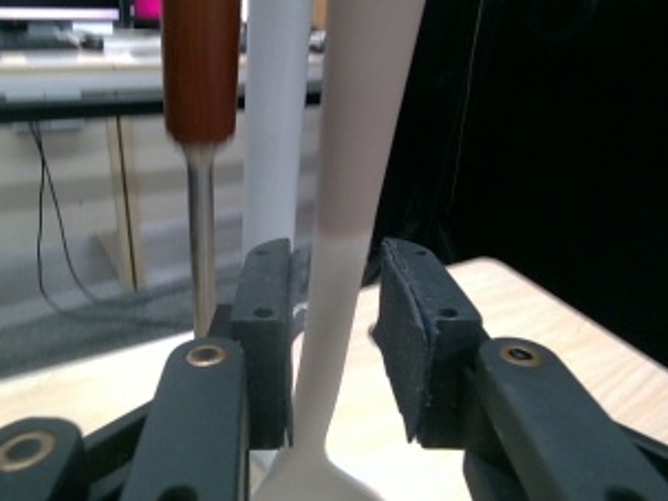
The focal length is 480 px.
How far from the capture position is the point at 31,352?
4.121ft

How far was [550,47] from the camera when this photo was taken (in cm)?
128.5

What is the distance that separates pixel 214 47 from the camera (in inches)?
4.18

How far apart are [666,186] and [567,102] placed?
1.023ft

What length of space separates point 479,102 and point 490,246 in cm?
44.4

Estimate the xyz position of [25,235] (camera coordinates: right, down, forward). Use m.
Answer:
(-0.859, -0.043, 1.255)

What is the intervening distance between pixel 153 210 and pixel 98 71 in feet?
1.491

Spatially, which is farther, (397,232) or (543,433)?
(397,232)

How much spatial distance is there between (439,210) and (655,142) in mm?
575

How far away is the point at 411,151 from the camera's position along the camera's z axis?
1468 millimetres

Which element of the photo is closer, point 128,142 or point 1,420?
point 1,420

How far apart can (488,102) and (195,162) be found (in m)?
1.468

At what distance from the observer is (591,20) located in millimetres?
1185

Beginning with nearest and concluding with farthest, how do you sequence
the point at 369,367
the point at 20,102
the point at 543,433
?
the point at 543,433, the point at 369,367, the point at 20,102

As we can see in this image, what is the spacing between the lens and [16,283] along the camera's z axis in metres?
1.489

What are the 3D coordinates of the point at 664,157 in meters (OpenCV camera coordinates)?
(0.731, -0.206, 1.125)

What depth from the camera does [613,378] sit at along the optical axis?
1.729 feet

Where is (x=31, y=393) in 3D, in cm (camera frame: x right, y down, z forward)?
(-26.7, 12.7, 39.9)

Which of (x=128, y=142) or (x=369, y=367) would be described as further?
(x=128, y=142)

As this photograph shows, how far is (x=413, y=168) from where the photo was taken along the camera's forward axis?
1507 mm

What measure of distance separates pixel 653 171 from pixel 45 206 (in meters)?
1.527

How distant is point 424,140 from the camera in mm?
1460

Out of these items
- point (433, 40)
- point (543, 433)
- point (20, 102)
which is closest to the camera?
point (543, 433)
